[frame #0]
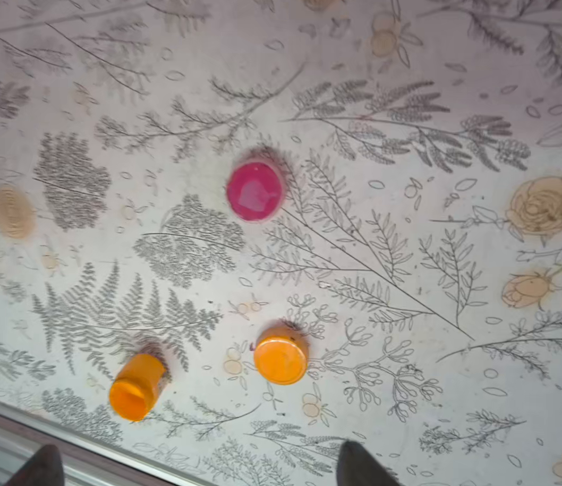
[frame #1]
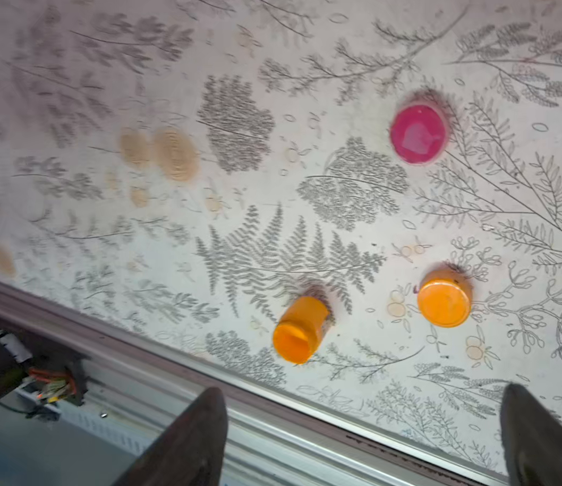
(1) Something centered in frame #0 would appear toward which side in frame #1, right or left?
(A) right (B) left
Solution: (A)
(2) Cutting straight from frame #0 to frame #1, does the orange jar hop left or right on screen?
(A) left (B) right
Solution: (B)
